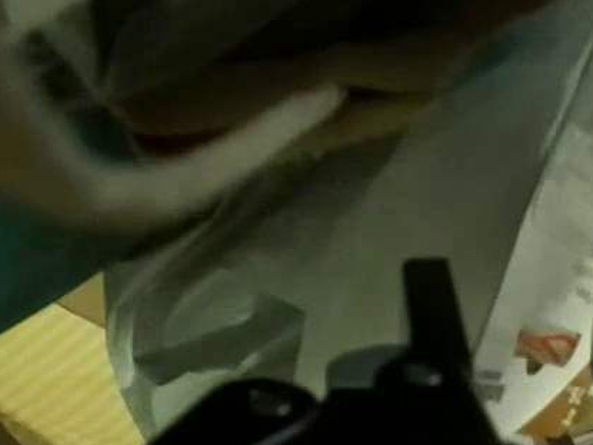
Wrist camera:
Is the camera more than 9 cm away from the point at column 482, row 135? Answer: Yes.
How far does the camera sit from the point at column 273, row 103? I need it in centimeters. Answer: ~12.6 cm.
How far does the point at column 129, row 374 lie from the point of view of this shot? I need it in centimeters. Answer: ~25.5 cm.
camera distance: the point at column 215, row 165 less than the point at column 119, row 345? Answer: Yes.
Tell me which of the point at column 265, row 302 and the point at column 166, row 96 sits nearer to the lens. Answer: The point at column 166, row 96.
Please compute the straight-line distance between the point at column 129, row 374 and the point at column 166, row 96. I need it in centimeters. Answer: ~14.0 cm.
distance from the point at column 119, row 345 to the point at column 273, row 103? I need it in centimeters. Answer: ~14.1 cm.
